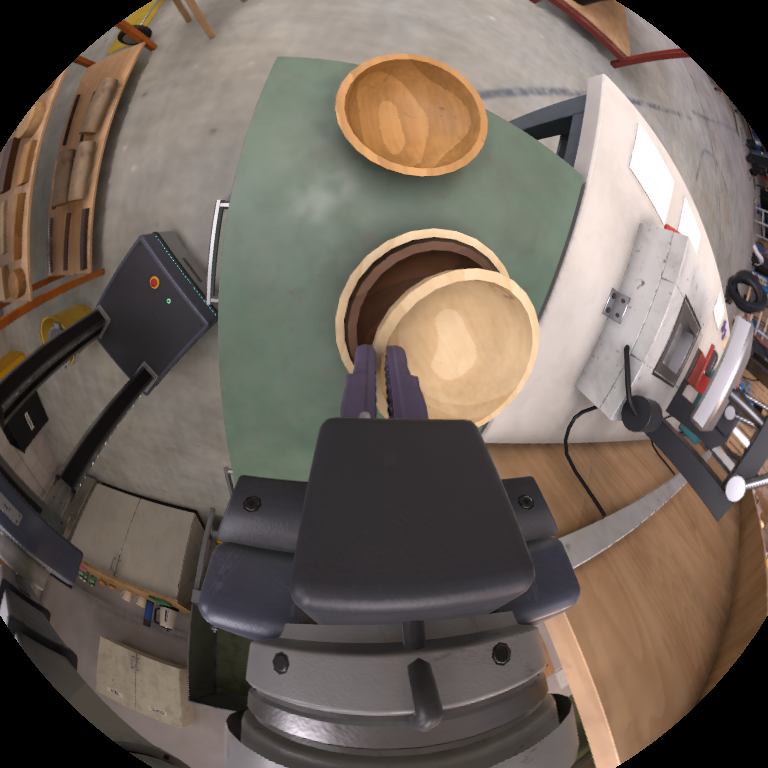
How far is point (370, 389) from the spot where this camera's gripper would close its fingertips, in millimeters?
52

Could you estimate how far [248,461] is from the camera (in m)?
0.363

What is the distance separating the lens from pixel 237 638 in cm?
129.0

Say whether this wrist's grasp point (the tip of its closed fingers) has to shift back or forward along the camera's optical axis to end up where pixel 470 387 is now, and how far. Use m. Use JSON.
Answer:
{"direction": "forward", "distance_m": 0.062}

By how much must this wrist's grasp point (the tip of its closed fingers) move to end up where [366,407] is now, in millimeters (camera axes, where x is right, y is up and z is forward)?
(-4, -26, -61)

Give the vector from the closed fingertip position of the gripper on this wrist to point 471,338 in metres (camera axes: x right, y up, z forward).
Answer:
(0.076, 0.021, 0.048)

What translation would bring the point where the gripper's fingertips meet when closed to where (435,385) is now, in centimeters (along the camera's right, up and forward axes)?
(4.6, -1.8, 6.0)

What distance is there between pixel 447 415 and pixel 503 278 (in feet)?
0.396

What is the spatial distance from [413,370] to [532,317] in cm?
10.2

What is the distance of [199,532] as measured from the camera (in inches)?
69.98

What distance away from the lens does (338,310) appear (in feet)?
0.686

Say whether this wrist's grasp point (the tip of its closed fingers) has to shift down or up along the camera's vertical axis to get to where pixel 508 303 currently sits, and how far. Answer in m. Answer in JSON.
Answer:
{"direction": "up", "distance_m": 0.042}

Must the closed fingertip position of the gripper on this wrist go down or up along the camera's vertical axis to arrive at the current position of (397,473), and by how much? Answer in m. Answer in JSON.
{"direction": "down", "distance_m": 0.030}

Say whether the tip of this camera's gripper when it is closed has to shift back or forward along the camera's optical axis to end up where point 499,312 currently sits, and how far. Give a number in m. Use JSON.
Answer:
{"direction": "forward", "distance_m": 0.024}

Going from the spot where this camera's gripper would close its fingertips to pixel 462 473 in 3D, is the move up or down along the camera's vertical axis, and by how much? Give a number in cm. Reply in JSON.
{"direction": "down", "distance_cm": 3.1}

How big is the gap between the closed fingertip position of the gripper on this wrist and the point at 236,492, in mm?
125

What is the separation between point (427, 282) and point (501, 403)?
125mm

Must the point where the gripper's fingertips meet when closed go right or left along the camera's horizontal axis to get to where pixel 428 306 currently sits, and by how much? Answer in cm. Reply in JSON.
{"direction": "right", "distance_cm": 3.5}

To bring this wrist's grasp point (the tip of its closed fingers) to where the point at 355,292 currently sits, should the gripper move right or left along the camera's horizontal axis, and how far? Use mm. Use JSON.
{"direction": "left", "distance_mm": 22}

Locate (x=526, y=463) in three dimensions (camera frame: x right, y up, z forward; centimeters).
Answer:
(24.7, -13.8, 41.0)
